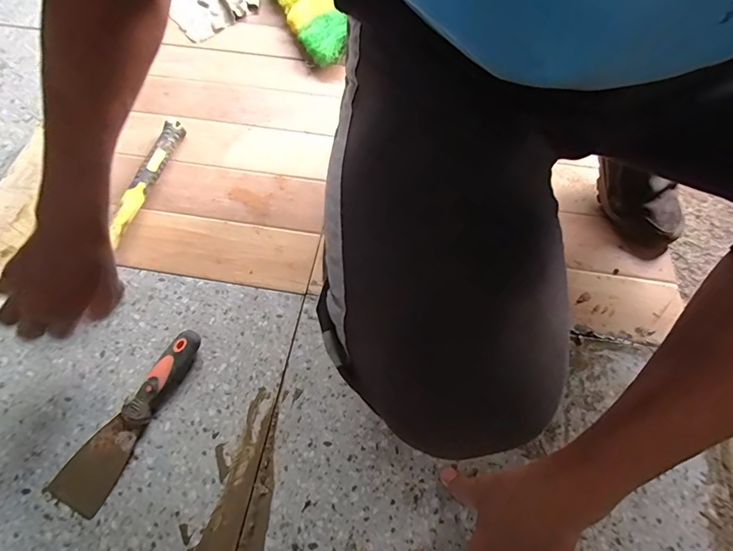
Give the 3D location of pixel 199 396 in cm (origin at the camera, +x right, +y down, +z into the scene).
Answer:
(-19.6, 14.2, 48.3)

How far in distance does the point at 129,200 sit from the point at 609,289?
676 millimetres

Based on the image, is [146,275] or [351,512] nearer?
[351,512]

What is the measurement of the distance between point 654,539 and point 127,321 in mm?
642

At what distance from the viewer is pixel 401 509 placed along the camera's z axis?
429 mm

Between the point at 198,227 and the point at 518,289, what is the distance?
1.592 ft

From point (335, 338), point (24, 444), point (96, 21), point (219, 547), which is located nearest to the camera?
point (335, 338)

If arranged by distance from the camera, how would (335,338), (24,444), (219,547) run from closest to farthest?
(335,338) < (219,547) < (24,444)

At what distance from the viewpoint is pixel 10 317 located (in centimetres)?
41.2

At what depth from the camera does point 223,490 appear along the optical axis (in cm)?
43.6

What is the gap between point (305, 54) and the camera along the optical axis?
2.669ft

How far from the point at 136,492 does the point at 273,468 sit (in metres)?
0.144

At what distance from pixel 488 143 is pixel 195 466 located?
43.5cm

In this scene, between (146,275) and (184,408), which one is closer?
(184,408)

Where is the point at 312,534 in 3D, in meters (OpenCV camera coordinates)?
(-0.054, 0.261, 0.416)

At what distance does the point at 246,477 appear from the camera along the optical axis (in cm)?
44.2

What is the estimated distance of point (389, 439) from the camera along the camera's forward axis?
0.462 m

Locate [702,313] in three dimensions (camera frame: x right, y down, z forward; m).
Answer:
(0.235, 0.027, 0.289)

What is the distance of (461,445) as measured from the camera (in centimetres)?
23.9

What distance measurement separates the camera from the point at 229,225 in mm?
607

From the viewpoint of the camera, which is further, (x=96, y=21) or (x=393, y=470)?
(x=393, y=470)

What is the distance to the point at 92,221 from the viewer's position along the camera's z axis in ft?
1.282

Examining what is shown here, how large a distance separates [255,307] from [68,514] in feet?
0.934
